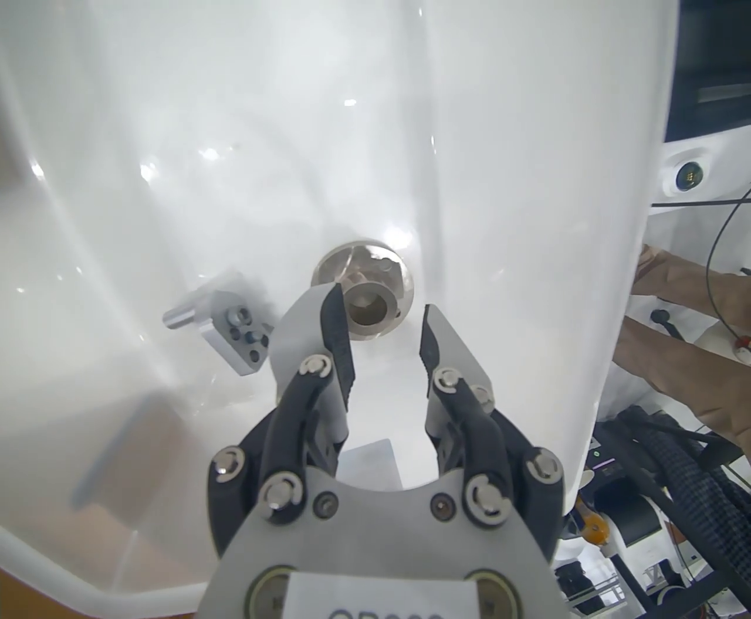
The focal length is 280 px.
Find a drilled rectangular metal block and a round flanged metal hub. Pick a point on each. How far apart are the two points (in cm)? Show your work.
Drilled rectangular metal block: at (237, 336), depth ≈ 13.4 cm
Round flanged metal hub: at (363, 286), depth ≈ 14.0 cm
Difference across the image ≈ 6.5 cm
Depth difference = 14.0 - 13.4 = 0.6 cm
Total distance = √(difference across the image² + depth difference²) = √(6.5² + 0.6²) = 6.5 cm
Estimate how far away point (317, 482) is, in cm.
6.3
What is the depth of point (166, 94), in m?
0.106
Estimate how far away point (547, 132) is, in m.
0.146
